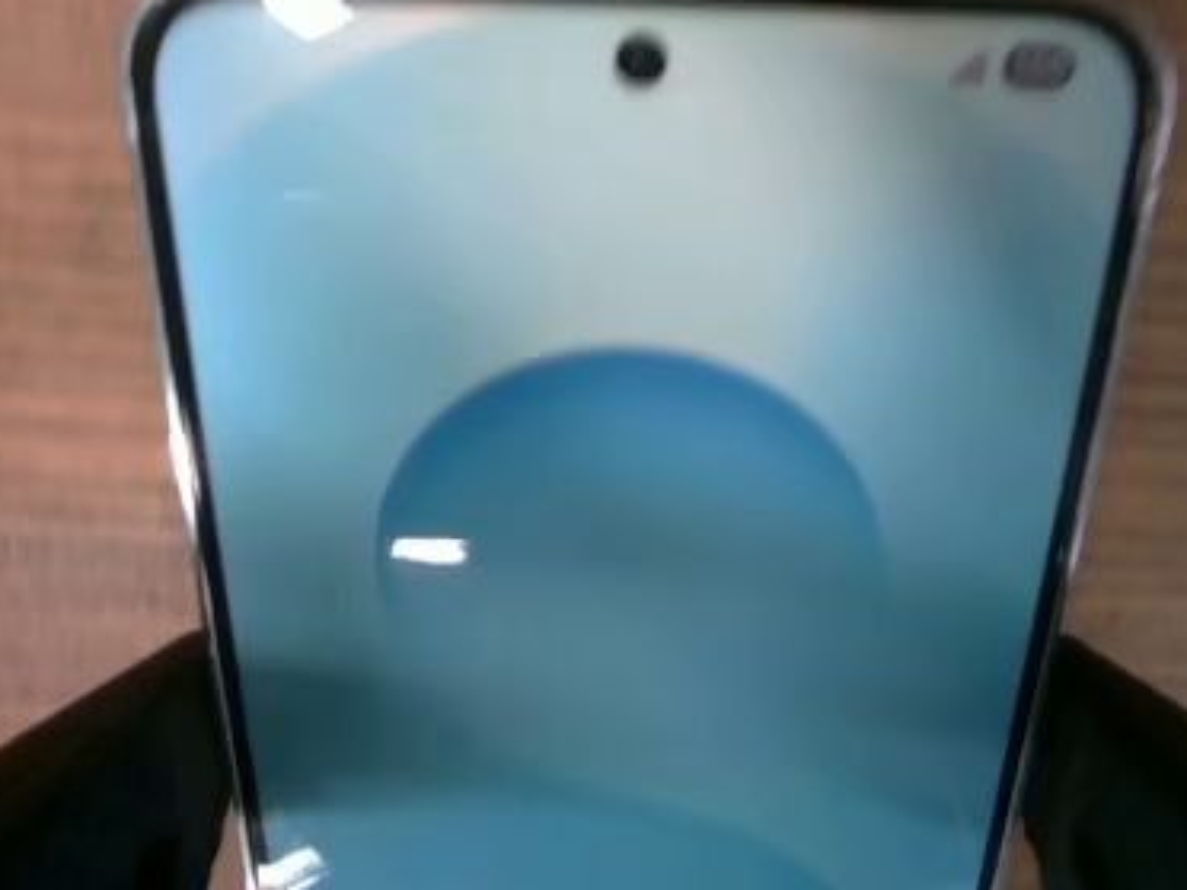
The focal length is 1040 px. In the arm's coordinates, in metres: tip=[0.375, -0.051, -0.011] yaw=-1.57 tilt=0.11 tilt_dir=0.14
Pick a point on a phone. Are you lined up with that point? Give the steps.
Phone: pixel (646, 256)
Spot straight below the gripper: (632, 687)
Gap right in the image ≈ 0.001 m
Gap up in the image ≈ 0.044 m
Image right, in the arm's axes = (cos(yaw), sin(yaw)) = (cos(-1.57), sin(-1.57)) = (0.001, -1.000)
Image up, in the arm's axes = (-sin(yaw), cos(yaw)) = (1.000, 0.001)
Move = gap right · image right + gap up · image up = 0.001 · (0.001, -1.000) + 0.044 · (1.000, 0.001) = (0.044, -0.001) m
New position = tip + move = (0.375, -0.051) + (0.044, -0.001) = (0.419, -0.052) m
Length of the move = √(0.044² + (-0.001)²) = 0.044 m
Lined up (within 0.02 m)? 0.044 ≥ 0.02, so no
